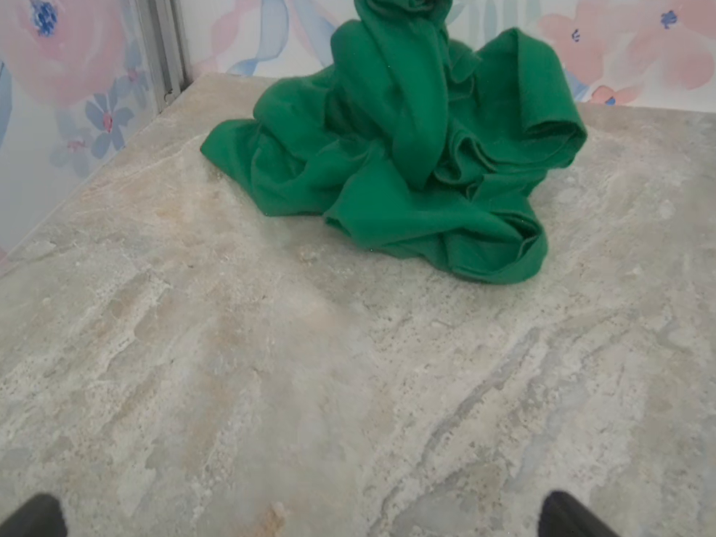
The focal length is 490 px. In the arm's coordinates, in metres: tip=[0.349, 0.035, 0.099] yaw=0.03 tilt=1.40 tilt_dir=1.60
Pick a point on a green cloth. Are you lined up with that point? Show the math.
Green cloth: at (411, 144)
Where the gripper would land if lowered vertically: below the image
Gap right in the image ≈ 0.062 m
Gap up in the image ≈ 0.195 m
Image right, in the arm's axes = (cos(yaw), sin(yaw)) = (cos(0.03), sin(0.03)) = (1.000, 0.030)
Image up, in the arm's axes = (-sin(yaw), cos(yaw)) = (-0.030, 1.000)
Move = gap right · image right + gap up · image up = 0.062 · (1.000, 0.030) + 0.195 · (-0.030, 1.000) = (0.056, 0.197) m
Target = tip + move = (0.349, 0.035) + (0.056, 0.197) = (0.405, 0.232) m
Distance to move = √(0.056² + 0.197²) = 0.205 m
Lined up (within 0.02 m)? 0.205 ≥ 0.02, so no
